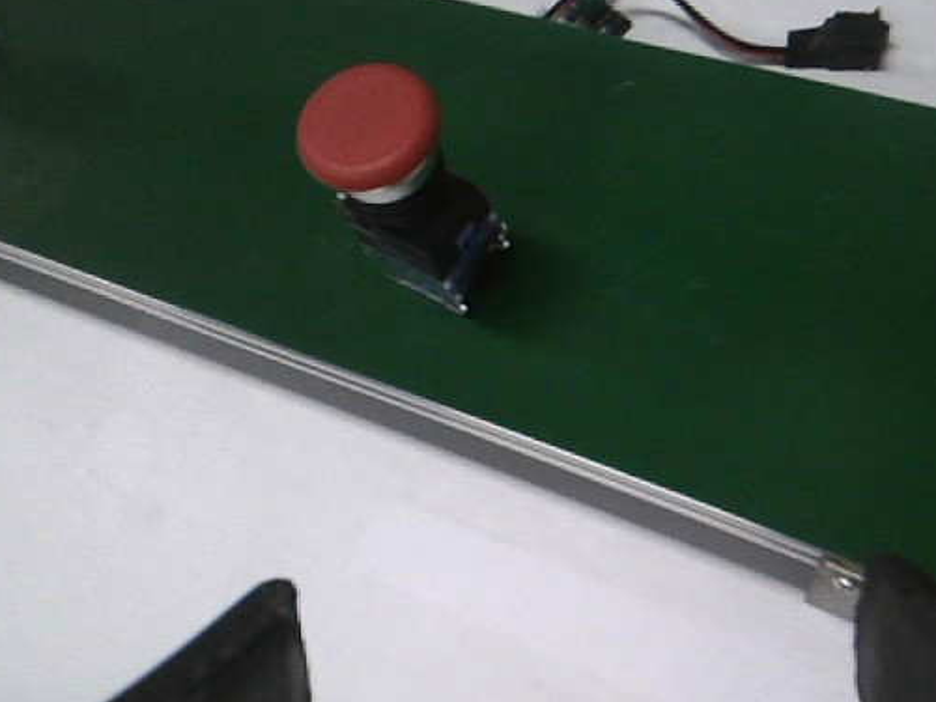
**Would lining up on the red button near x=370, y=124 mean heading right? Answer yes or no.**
No.

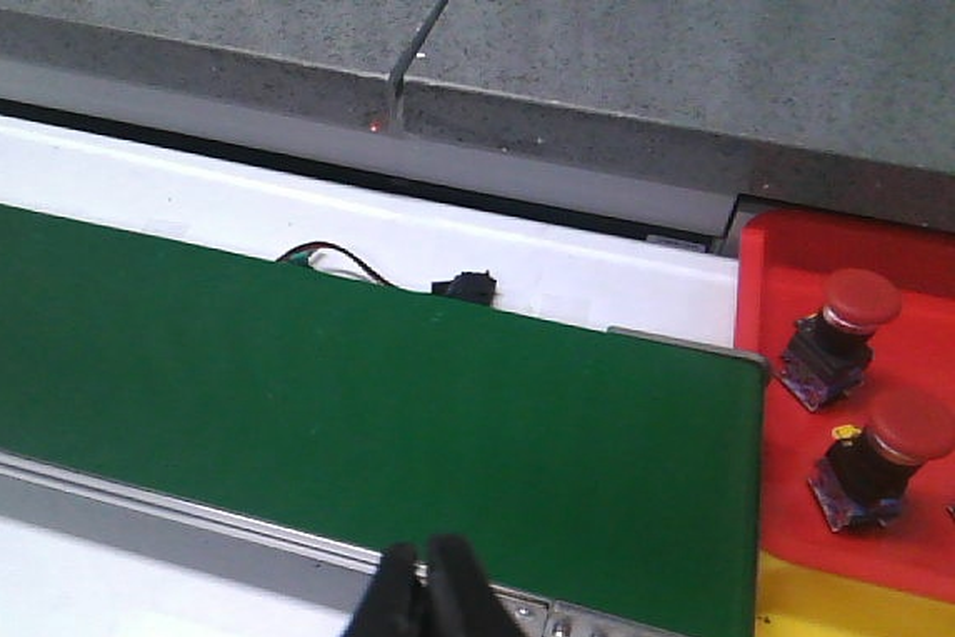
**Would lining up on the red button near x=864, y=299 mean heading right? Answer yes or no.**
Yes.

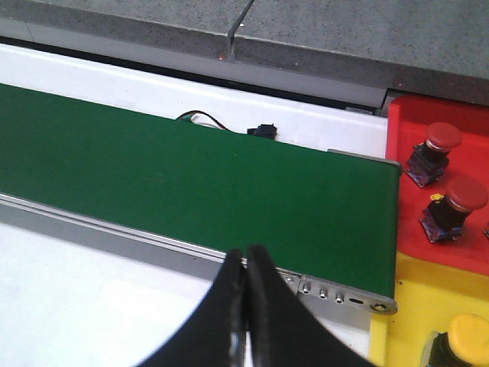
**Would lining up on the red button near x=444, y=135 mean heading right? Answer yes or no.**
Yes.

